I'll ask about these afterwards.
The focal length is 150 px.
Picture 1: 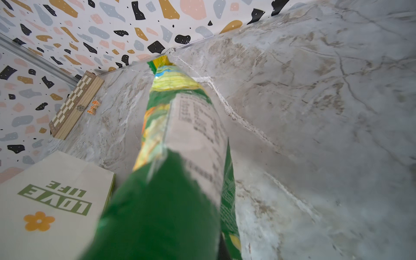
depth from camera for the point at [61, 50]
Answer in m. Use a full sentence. The range from the camera to the point at [61, 50] is 0.538 m.
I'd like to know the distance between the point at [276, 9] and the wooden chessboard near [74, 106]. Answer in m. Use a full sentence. The vector from the point at [276, 9] to the wooden chessboard near [74, 106] has a length of 0.657 m.
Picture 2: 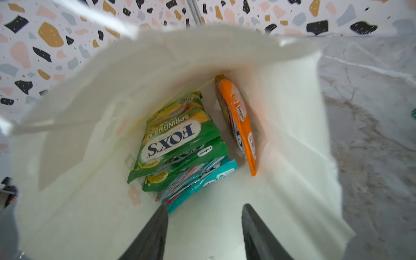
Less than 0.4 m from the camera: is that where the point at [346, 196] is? Yes.
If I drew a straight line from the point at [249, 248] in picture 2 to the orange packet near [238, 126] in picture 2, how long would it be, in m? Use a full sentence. The point at [249, 248] in picture 2 and the orange packet near [238, 126] in picture 2 are 0.142 m apart.
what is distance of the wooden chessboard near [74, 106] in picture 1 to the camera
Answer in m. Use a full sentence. The distance from the camera to the wooden chessboard near [74, 106] in picture 1 comes out to 0.506 m.
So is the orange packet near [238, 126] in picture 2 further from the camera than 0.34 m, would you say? No.
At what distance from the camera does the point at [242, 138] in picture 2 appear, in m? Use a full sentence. In camera coordinates, the point at [242, 138] in picture 2 has a depth of 0.208 m.
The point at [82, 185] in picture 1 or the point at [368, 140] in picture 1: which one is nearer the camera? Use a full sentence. Measured from the camera, the closer of the point at [82, 185] in picture 1 and the point at [368, 140] in picture 1 is the point at [368, 140] in picture 1.
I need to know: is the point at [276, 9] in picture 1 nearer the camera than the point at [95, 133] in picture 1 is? Yes.
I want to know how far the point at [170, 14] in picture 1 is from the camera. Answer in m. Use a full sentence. The z-distance from the camera to the point at [170, 14] in picture 1 is 0.357 m.
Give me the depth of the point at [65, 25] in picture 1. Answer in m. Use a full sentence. Measured from the camera, the point at [65, 25] in picture 1 is 0.438 m away.
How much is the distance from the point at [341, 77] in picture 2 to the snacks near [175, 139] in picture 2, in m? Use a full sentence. From the point at [341, 77] in picture 2 to the snacks near [175, 139] in picture 2 it is 0.361 m.
